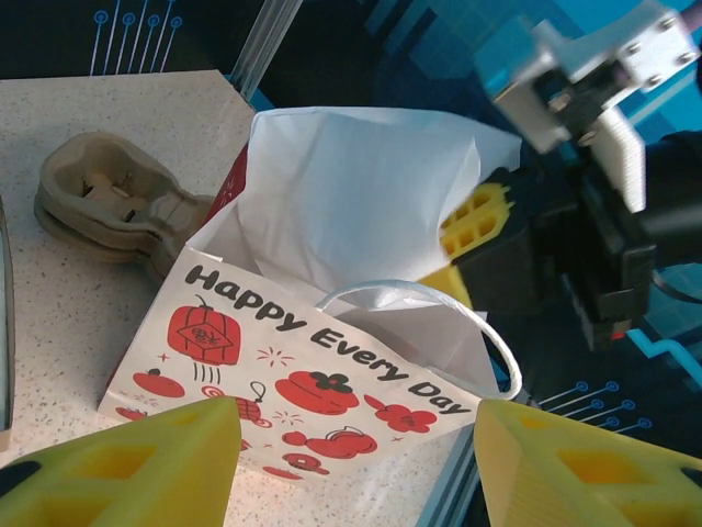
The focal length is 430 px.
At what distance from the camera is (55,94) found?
1.719ft

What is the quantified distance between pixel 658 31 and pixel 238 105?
2.267 feet

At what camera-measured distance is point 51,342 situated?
37.7cm

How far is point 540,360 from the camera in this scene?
707 mm

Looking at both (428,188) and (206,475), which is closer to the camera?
(206,475)

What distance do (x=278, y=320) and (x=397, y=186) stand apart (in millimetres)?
96

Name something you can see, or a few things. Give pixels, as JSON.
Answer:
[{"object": "pulp cup carrier", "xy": [104, 202]}]

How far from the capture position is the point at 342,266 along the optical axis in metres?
0.239

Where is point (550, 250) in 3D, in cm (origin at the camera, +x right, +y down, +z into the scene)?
(9.1, -0.5, 19.4)

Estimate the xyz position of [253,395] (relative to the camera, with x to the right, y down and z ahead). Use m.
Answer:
(-0.068, 0.093, 0.297)

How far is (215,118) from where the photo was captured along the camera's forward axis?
0.674 metres

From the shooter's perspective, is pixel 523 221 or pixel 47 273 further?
pixel 47 273

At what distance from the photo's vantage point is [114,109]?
56.6 cm

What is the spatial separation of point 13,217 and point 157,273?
0.155 metres

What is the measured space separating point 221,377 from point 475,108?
1.710 ft

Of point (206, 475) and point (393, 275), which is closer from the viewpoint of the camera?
point (206, 475)

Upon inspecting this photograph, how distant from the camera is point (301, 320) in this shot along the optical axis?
9.00 inches

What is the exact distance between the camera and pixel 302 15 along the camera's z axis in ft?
2.308
